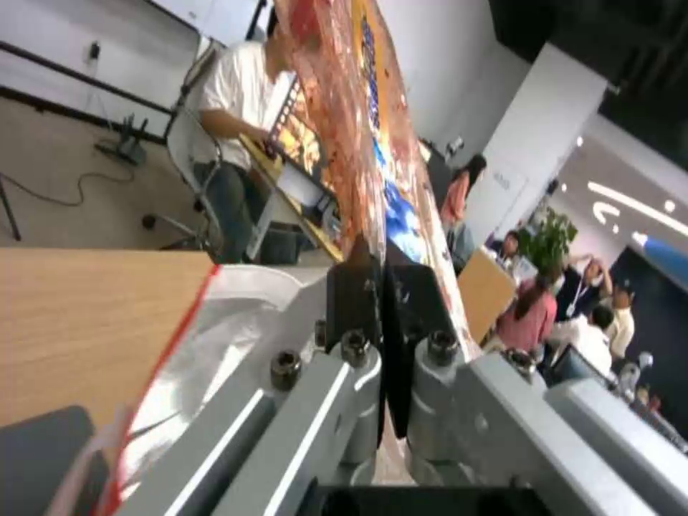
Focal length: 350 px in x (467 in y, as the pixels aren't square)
Input: Distance from pixel x=129, y=111 to pixel x=345, y=99? In feet, please.
Output: 10.4 feet
Input: From where this photo was taken, how far away is pixel x=18, y=215? In feet, please.
Output: 5.4 feet
Input: What's farther from the viewpoint: pixel x=110, y=236 or pixel x=129, y=111?
Output: pixel x=129, y=111
Input: Does pixel x=48, y=177 lie beyond 13 feet of the camera? Answer yes or no.
Output: no
Input: How far away from the viewer does pixel x=310, y=62 sit? In feet, please.
Output: 0.5 feet
